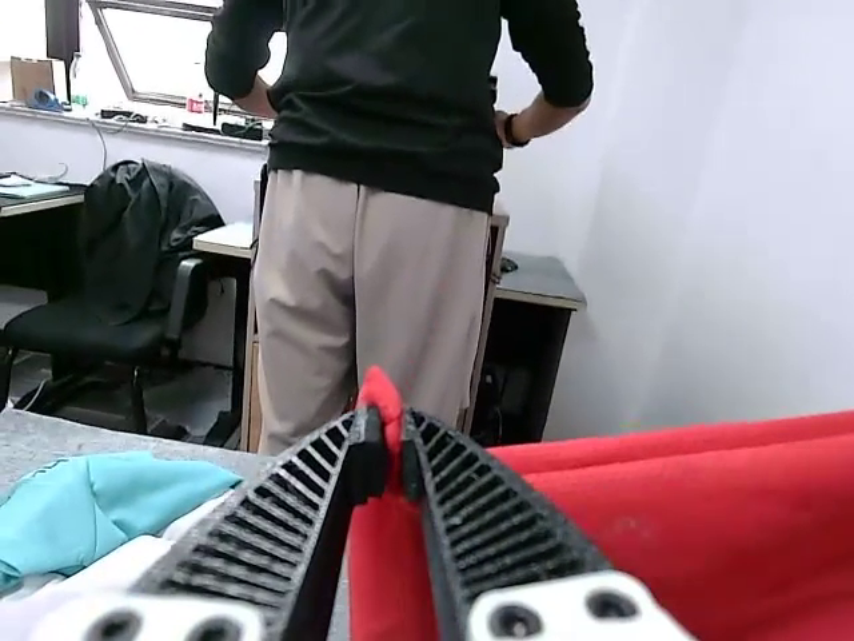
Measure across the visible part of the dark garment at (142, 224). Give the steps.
Actual size ≈ 45.0 cm
Endpoints: (88, 306), (178, 171)
Size in the image = √((178 − 88)² + (306 − 171)²) = 162 px
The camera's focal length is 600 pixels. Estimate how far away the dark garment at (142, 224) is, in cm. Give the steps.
Distance = focal length × actual size / size in the image = 600 × 45.0 / 162 = 166.7 cm
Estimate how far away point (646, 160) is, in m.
1.492
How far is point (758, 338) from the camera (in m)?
1.074
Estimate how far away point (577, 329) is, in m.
1.663
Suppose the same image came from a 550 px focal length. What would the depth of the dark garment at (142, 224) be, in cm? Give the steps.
Distance = focal length × actual size / size in the image = 550 × 45.0 / 162 = 152.8 cm
